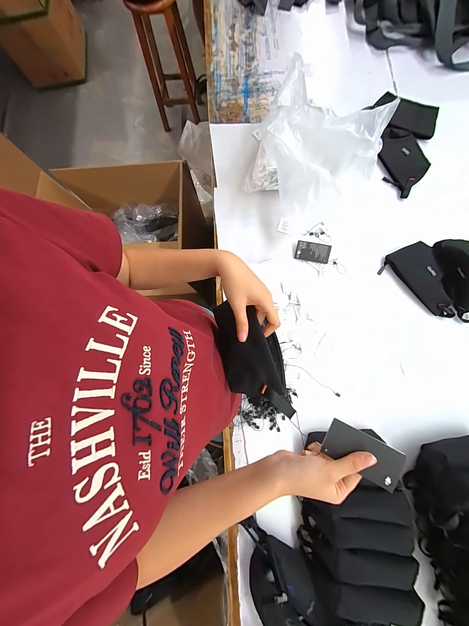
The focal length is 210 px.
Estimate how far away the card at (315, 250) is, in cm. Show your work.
Edge pixels: (295, 249), (329, 255)
Actual size: about 9.4 cm
Size in the image = sqrt((329 - 295)^2 + (255 - 249)^2) = 35 px
Distance from the camera = focal length * actual size / size in the image = 210 * 9.4 / 35 = 56.4 cm
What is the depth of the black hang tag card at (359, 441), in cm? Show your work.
Edge pixels: (326, 432), (401, 477)
Actual size: about 11.3 cm
Size in the image = sqrt((401 - 326)^2 + (477 - 432)^2) = 87 px
Distance from the camera = focal length * actual size / size in the image = 210 * 11.3 / 87 = 27.3 cm
